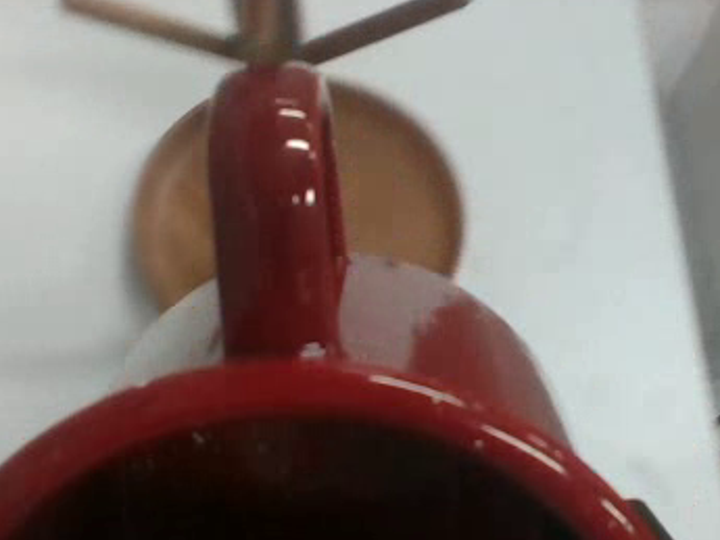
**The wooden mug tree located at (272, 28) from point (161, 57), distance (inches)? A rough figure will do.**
10 in

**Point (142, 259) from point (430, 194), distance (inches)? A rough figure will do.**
5 in

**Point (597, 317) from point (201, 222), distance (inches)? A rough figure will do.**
7 in

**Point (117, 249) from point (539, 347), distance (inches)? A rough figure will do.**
8 in

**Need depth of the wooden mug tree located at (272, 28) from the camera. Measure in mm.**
372 mm

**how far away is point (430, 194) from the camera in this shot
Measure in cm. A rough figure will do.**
57 cm

